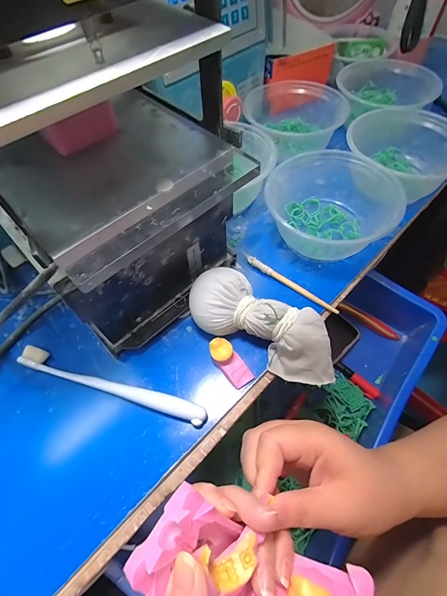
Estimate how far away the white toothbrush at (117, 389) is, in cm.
27.1
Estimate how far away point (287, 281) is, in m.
0.318
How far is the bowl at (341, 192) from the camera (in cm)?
33.5
